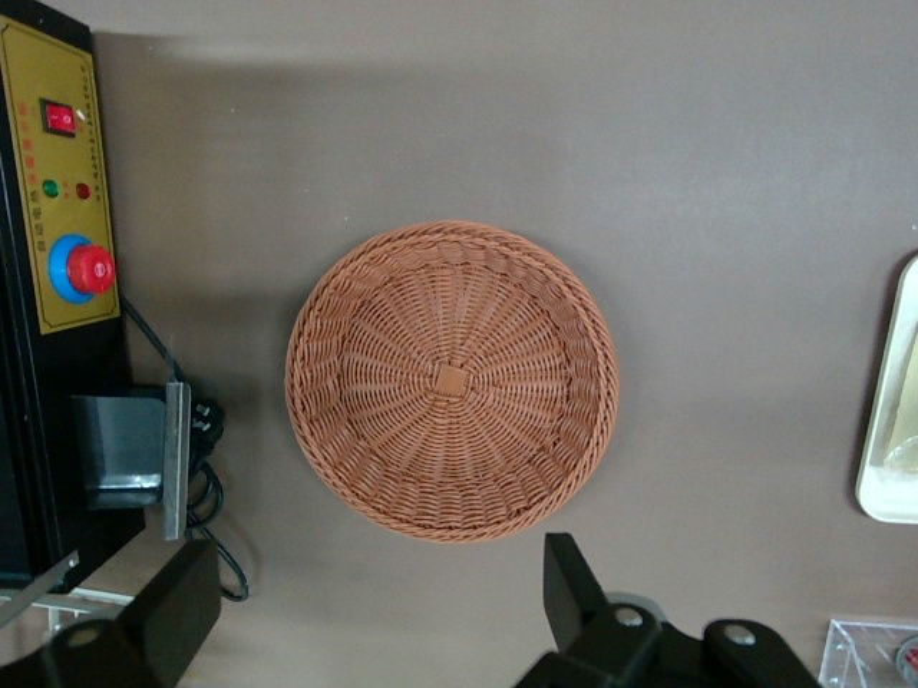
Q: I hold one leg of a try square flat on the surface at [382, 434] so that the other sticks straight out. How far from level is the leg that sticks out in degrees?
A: 87
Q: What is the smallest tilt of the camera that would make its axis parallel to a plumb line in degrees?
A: 12
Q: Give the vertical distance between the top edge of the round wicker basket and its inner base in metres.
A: 0.044
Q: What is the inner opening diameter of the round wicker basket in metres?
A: 0.274
